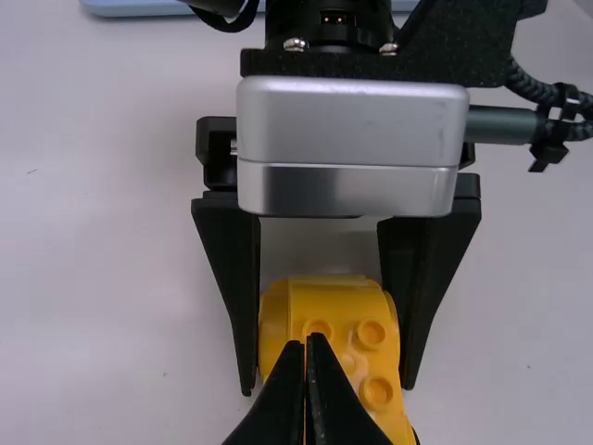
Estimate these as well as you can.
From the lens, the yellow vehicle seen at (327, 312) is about 0.122 m away.
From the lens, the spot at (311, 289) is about 0.131 m away.
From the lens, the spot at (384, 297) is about 0.135 m away.
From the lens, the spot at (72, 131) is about 0.245 m away.
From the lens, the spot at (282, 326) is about 0.136 m away.
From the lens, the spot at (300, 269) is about 0.190 m away.
